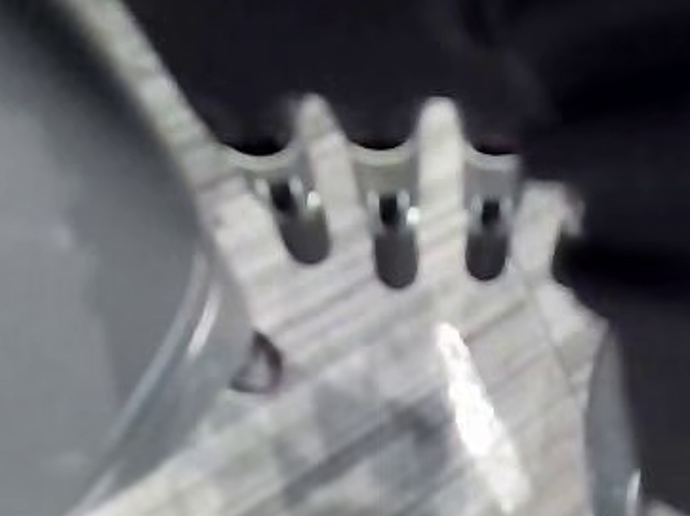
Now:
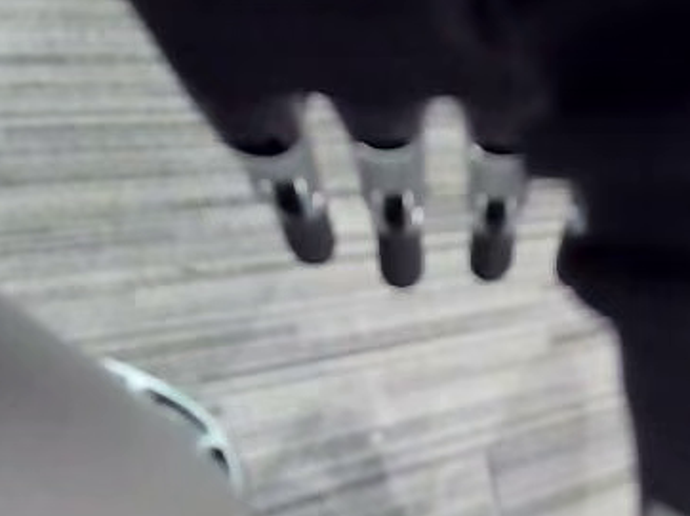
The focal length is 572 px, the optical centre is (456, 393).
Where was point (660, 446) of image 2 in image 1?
on the gripper
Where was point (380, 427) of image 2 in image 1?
hidden
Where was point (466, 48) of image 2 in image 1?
on the gripper
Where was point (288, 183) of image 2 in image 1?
on the gripper
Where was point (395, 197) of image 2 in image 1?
on the gripper
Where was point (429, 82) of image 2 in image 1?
on the gripper
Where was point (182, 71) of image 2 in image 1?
on the gripper
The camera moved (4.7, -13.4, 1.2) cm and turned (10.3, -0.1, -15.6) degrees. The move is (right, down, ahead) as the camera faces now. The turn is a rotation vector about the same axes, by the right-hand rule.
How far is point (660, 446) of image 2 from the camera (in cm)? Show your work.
In image 1: it moves with the camera, so can't triangulate
Depth ≈ 6.6 cm
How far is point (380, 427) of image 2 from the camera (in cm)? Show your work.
In image 1: hidden, so can't triangulate
Depth ≈ 65.7 cm
